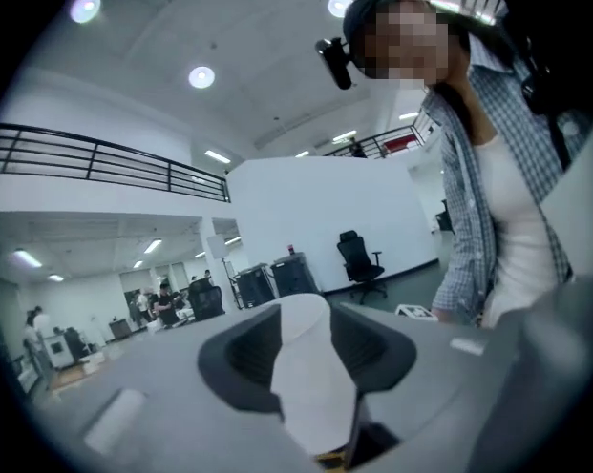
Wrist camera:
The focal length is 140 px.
Along the camera's viewing axis, the surface at <275, 103> is 3.05 m out.
Of the surface at <176, 282> and the surface at <265, 216>, the one in front from the camera's view is the surface at <265, 216>.
From where the picture was taken, the surface at <169, 277> is about 4.58 m away.
